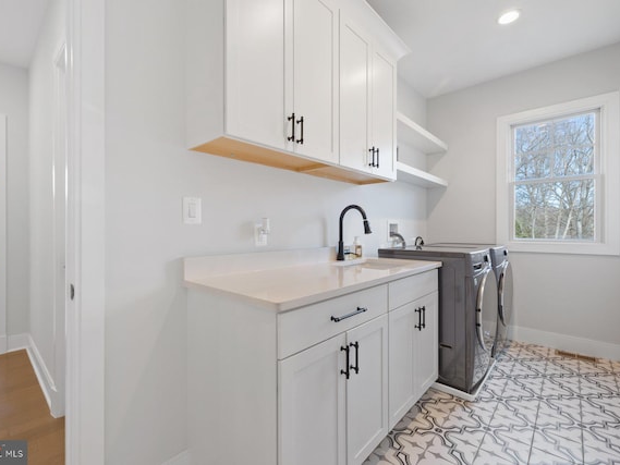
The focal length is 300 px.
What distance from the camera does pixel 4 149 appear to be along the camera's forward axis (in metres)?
2.58

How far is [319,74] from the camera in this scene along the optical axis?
1.48 m

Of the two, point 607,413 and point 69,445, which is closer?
point 69,445

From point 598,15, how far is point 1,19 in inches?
165

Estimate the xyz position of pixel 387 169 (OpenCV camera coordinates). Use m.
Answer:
(0.52, -0.42, 2.04)

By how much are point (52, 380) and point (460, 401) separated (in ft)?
8.30

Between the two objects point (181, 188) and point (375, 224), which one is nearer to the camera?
point (181, 188)

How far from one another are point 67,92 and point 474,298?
2.31m

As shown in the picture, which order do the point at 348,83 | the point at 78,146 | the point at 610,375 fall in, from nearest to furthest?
the point at 78,146, the point at 348,83, the point at 610,375

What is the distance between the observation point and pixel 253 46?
1.17m

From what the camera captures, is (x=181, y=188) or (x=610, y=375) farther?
(x=610, y=375)

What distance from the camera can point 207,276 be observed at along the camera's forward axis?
53.0 inches

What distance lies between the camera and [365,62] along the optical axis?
179 cm

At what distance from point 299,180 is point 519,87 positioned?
2571 millimetres

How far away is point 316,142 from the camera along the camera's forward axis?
1.47 metres

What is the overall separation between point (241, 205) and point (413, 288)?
1.05 metres

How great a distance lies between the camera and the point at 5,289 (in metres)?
2.64

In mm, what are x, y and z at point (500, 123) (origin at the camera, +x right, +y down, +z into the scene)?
(1873, -1074, 3029)

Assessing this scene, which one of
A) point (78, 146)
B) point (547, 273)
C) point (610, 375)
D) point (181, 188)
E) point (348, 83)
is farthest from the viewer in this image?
point (547, 273)

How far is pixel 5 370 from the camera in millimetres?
2227

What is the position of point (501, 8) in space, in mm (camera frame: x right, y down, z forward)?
(1295, -1520, 2082)

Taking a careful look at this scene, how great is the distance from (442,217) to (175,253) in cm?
296

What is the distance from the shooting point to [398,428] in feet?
5.41
